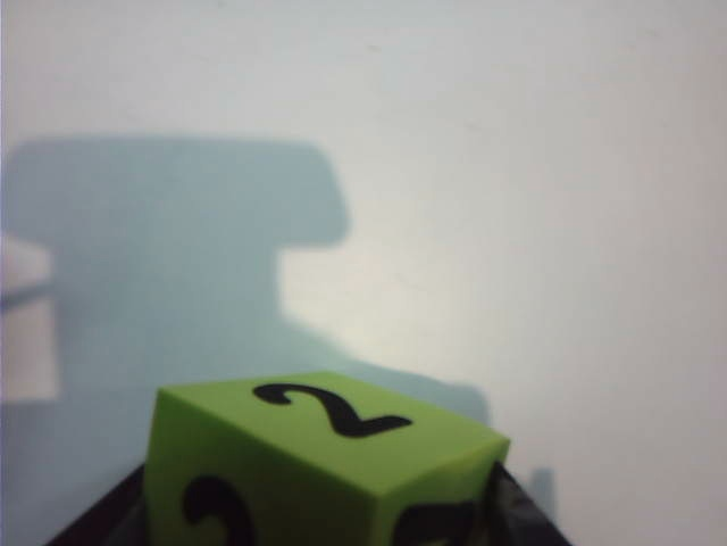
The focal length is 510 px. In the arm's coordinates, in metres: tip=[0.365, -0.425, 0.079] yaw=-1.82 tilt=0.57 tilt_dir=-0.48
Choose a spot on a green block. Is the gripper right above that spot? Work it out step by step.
Green block: pixel (324, 457)
Where the gripper would land: (322, 481)
Gap right in the picture ≈ -0.001 m
Gap up in the picture ≈ 0.011 m
Picture right, in the arm's axes = (cos(yaw), sin(yaw)) = (cos(-1.82), sin(-1.82)) = (-0.247, -0.969)
Picture up, in the arm's axes = (-sin(yaw), cos(yaw)) = (0.969, -0.247)
Move = gap right × picture right + gap up × picture up = -0.001 × (-0.247, -0.969) + 0.011 × (0.969, -0.247) = (0.011, -0.002) m
Goal = tip + move = (0.365, -0.425) + (0.011, -0.002) = (0.376, -0.427) m
Distance to move = √(0.011² + (-0.002)²) = 0.011 m
Lined up (within 0.02 m)? 0.011 < 0.02, so yes
